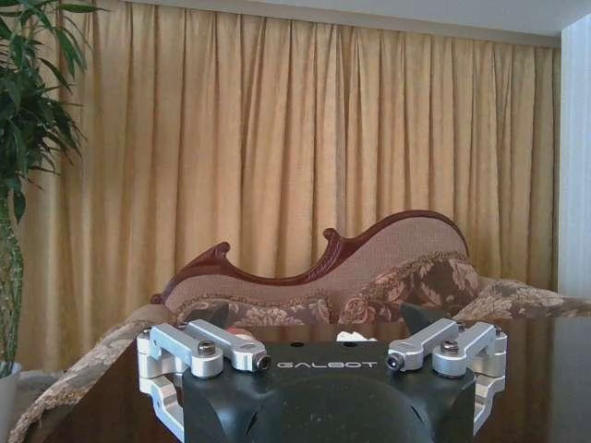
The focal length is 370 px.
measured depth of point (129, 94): 2.25m
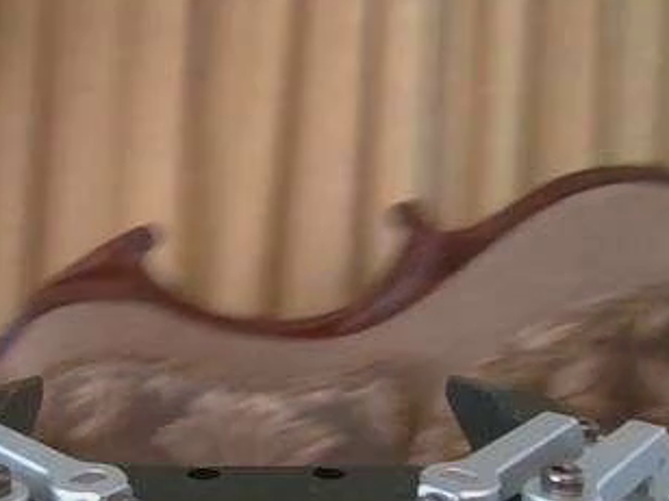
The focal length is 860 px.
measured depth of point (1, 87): 2.16m
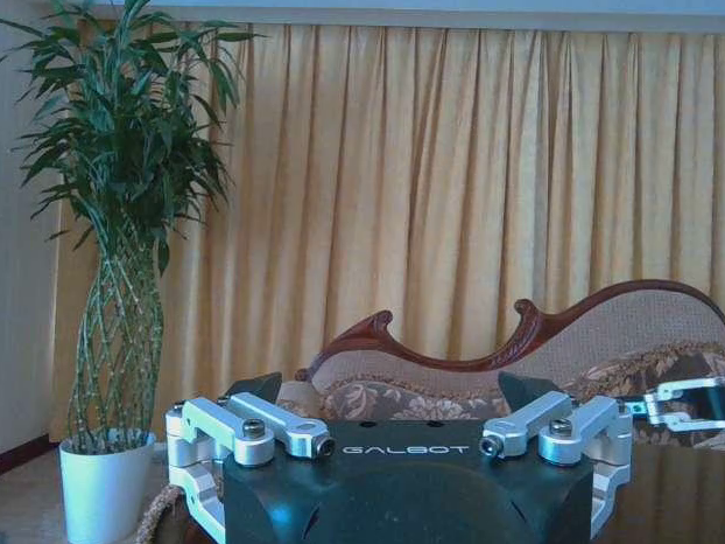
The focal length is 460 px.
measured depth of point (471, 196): 2.38m
